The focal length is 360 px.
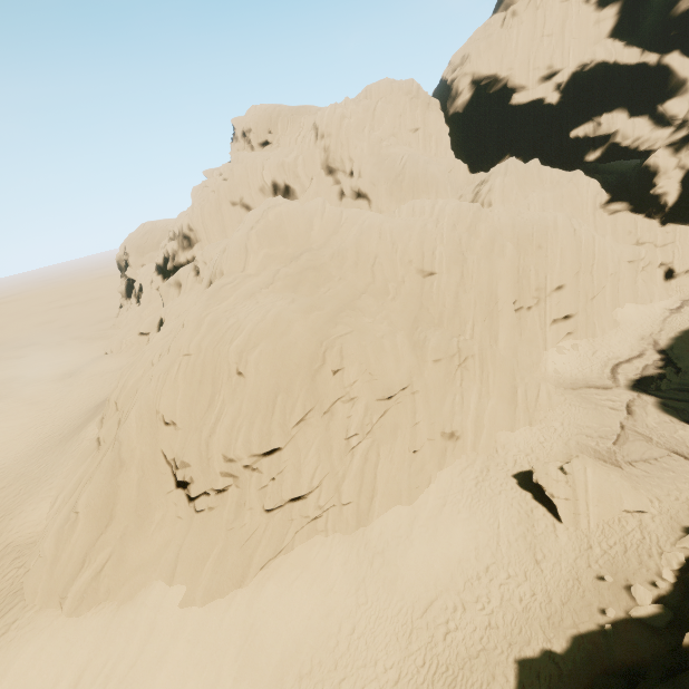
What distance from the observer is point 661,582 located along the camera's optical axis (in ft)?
43.1

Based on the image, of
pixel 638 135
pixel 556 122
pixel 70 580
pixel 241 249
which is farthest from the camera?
pixel 556 122

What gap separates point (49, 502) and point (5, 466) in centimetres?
850

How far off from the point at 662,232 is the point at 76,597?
172 ft

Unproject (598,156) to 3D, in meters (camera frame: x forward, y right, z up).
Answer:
(39.07, 28.21, 20.92)

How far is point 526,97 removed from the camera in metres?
42.1

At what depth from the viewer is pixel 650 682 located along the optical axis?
31.8 ft

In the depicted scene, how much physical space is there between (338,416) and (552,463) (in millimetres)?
11308

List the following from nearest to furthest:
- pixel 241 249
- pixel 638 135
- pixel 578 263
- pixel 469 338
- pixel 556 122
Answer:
pixel 241 249, pixel 469 338, pixel 578 263, pixel 638 135, pixel 556 122

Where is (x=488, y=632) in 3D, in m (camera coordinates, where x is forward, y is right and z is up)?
(13.70, 5.51, -10.99)

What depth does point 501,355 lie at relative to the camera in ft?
79.8

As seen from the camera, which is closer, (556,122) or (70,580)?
(70,580)

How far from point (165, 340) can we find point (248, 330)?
9442mm

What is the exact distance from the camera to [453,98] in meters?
47.1

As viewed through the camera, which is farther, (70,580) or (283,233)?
(283,233)

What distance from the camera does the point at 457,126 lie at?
48698mm

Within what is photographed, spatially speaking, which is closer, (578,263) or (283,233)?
(283,233)

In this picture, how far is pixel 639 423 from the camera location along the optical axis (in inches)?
827

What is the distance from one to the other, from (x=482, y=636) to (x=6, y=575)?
830 inches

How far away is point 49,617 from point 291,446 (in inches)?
447

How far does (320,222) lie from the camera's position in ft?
87.6

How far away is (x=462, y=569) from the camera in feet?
52.3

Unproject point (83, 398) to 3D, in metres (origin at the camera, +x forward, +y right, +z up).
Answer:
(33.66, -24.39, -5.02)
